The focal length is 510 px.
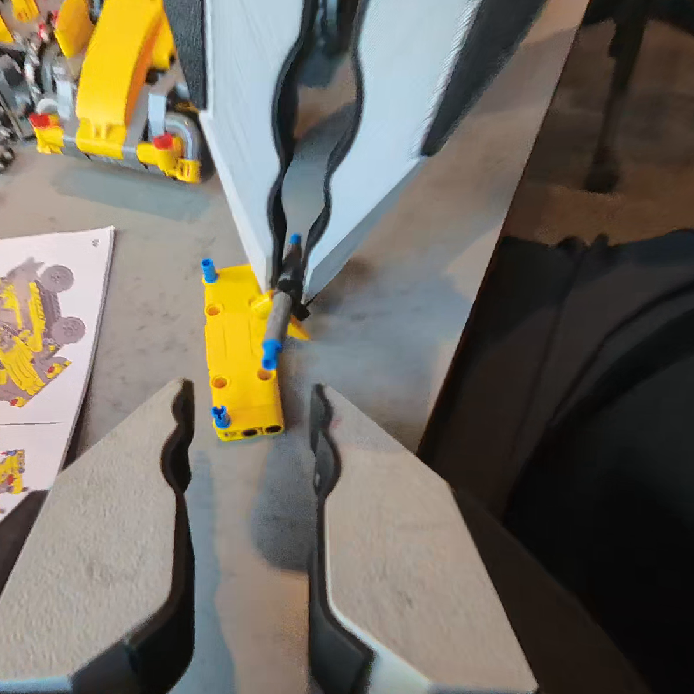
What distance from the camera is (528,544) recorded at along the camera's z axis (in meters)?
0.22

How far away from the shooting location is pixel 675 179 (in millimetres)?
1241

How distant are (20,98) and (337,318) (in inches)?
8.80

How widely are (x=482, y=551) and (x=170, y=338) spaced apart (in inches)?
5.90

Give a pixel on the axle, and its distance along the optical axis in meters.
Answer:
[277,317], 0.165 meters

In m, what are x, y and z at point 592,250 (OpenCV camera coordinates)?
(0.132, -0.049, 0.335)

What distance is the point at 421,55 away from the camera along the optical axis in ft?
0.46

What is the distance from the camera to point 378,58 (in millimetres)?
142

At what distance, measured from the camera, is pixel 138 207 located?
23.8 centimetres

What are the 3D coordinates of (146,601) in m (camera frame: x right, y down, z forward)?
(-0.028, 0.036, 0.064)

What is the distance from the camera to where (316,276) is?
0.591 ft

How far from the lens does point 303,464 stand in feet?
0.55

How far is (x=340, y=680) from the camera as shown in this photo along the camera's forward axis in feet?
0.22

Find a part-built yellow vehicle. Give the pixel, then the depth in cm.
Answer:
(120,69), 21.7 cm
